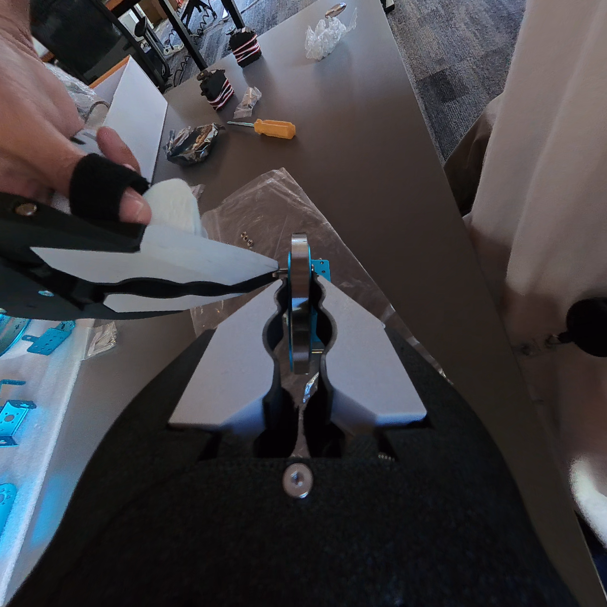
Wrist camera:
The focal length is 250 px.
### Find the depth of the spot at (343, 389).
7.2 cm.

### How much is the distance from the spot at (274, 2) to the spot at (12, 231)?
389.6 cm.

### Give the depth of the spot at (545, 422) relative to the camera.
14.4 cm.

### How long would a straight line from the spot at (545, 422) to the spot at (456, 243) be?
12.6 cm.

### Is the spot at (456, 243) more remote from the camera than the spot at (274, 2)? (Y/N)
N.

